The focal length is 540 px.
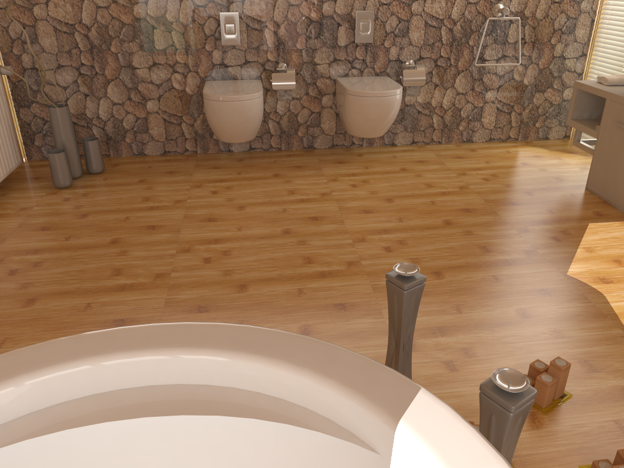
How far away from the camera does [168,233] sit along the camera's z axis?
269cm

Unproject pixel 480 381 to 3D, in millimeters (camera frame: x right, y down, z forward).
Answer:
(536, 468, 1718)

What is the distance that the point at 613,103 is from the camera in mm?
2919

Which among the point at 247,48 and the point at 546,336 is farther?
the point at 247,48

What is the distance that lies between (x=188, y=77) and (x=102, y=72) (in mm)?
546

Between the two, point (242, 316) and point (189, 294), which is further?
point (189, 294)

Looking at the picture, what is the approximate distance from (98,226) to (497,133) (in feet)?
9.43

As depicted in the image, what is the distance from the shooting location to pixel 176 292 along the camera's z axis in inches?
86.3

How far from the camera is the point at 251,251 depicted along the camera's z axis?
251 centimetres

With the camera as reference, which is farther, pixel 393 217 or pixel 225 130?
pixel 225 130

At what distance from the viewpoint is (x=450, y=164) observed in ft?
11.9

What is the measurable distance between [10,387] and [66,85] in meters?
3.26

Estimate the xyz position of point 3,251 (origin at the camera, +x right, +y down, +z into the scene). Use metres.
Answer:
(-1.44, 0.08, 2.52)

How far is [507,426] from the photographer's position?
1.02m

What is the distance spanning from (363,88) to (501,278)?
160cm

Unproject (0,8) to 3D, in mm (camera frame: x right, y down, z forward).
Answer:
(-1887, -1370, 3278)

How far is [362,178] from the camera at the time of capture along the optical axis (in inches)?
133

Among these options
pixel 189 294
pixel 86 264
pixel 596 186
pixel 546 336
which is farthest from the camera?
pixel 596 186

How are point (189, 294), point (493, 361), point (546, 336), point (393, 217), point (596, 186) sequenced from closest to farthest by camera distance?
1. point (493, 361)
2. point (546, 336)
3. point (189, 294)
4. point (393, 217)
5. point (596, 186)

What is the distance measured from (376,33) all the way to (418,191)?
3.87ft

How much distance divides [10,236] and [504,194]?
2.66 m

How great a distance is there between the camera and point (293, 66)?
3.64 m

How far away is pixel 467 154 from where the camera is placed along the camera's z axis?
150 inches
